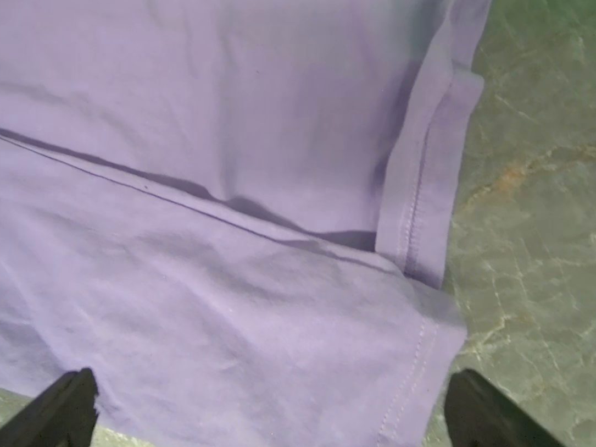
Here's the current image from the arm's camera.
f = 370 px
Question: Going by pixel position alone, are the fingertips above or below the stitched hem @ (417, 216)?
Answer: below

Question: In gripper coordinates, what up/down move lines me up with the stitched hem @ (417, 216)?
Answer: down by 2.4 centimetres

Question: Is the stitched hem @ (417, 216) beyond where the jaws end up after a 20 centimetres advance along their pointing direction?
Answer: no

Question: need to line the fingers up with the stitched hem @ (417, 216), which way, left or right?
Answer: right

